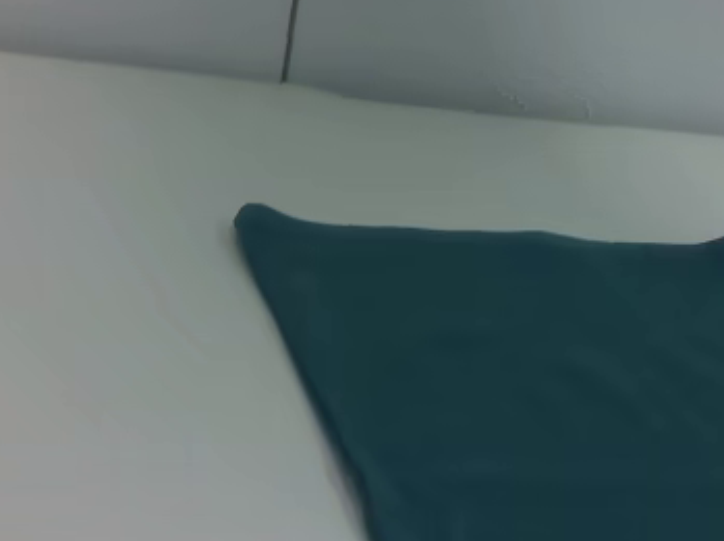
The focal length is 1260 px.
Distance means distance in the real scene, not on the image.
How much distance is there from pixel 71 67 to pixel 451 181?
0.918 feet

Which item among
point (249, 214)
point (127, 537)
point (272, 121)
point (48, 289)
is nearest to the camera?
point (127, 537)

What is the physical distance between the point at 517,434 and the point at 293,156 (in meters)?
0.330

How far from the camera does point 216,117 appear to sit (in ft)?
2.702

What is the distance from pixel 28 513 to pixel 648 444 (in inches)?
9.61

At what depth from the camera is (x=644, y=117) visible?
998 mm

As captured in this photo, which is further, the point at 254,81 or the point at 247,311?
the point at 254,81

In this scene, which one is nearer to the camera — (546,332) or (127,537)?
(127,537)

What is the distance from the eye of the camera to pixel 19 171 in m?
0.676

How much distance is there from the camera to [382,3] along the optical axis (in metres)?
0.924

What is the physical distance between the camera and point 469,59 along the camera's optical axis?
953mm

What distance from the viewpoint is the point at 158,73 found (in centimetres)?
88.9

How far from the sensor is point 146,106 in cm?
82.0

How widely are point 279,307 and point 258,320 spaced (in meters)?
0.013

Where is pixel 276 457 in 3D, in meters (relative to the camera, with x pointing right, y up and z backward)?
(-0.031, -0.068, -0.457)

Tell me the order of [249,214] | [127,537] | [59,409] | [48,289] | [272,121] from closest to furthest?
[127,537]
[59,409]
[48,289]
[249,214]
[272,121]

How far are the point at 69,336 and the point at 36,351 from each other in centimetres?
1.9

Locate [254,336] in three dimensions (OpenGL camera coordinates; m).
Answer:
(-0.046, -0.029, -0.542)

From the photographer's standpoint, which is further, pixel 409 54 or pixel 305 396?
pixel 409 54

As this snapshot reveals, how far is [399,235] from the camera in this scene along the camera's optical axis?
663 mm

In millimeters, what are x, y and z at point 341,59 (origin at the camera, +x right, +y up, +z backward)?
(-15, 157, -934)

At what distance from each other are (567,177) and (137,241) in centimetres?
33.1

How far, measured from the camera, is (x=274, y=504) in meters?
0.429
